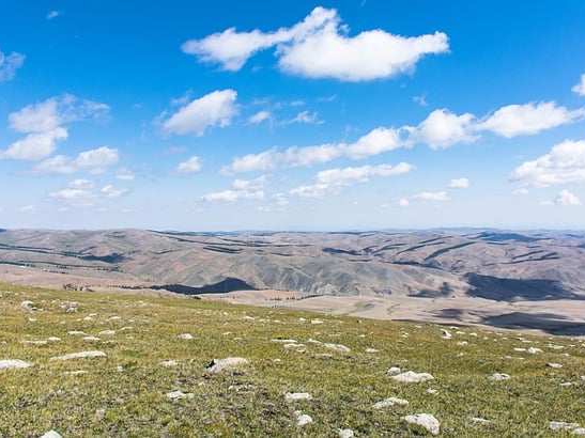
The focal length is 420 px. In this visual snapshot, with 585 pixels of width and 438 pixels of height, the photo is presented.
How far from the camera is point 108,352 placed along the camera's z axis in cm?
2623

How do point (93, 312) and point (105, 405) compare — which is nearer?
point (105, 405)

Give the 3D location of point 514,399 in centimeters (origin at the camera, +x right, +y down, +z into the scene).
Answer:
(1205, 979, 2285)

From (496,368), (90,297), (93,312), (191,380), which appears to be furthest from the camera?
(90,297)

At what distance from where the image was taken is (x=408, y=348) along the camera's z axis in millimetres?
37929

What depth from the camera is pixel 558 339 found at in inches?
2312

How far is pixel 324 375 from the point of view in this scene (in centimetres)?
2460

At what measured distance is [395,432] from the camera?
16.5m

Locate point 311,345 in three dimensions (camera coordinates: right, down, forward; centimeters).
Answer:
(158, 1050, 3469)

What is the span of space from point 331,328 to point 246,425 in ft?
114

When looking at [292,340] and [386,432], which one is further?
[292,340]

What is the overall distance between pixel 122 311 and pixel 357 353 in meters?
31.0

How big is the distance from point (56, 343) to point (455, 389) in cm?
2541

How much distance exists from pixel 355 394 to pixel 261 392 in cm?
481

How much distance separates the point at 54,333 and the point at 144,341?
7372mm

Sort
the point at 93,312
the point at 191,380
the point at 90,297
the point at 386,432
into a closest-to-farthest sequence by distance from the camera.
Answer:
the point at 386,432
the point at 191,380
the point at 93,312
the point at 90,297

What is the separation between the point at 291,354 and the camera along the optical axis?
3030 centimetres

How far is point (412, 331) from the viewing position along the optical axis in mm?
54504

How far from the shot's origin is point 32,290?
75.4m

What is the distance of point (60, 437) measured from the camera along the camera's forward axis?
13.8 meters

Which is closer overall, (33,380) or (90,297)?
(33,380)

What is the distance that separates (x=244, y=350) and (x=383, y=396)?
12.8 metres

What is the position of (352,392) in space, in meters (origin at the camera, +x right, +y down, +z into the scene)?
(3.06, 8.90, 21.47)
